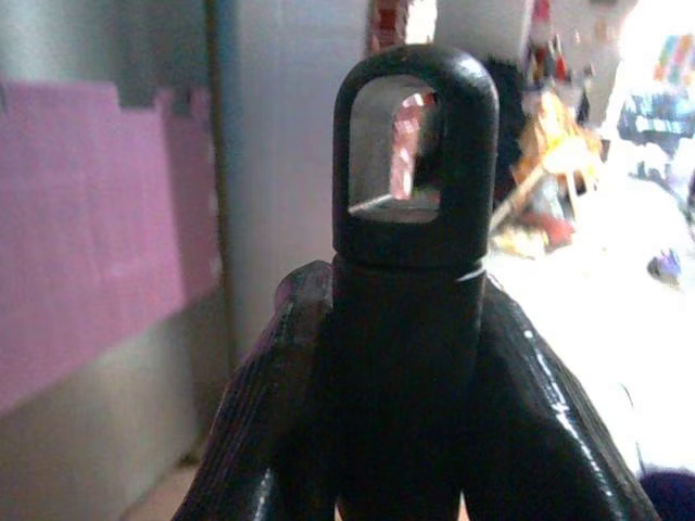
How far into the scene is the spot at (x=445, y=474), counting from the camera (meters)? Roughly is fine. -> 0.07 m
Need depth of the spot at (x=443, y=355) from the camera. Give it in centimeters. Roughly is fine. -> 6 cm
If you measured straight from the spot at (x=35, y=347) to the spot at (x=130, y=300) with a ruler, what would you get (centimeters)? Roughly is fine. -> 17 cm
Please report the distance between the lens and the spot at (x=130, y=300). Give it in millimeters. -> 753 mm
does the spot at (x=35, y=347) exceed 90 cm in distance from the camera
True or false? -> false
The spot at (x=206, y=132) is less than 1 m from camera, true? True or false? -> true
